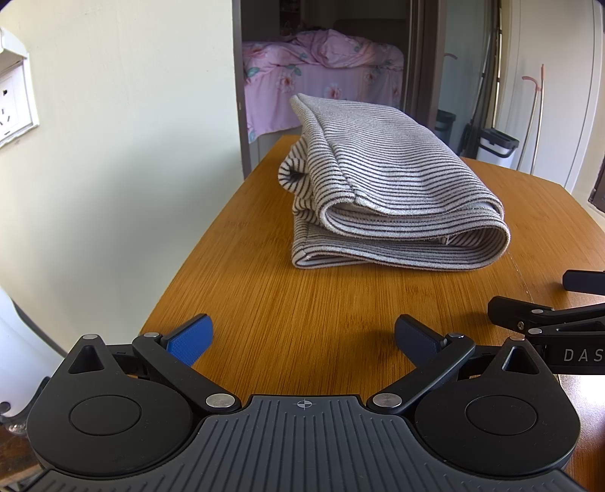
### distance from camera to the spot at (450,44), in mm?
1202 millimeters

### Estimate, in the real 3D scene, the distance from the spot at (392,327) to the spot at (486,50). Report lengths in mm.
1862 millimeters

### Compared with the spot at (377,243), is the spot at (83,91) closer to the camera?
No

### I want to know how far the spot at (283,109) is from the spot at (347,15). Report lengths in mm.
2378 millimeters

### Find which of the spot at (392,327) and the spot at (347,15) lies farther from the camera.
The spot at (347,15)

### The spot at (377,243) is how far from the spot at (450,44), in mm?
1820 millimeters

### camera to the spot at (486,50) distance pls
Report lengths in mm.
1094 millimeters

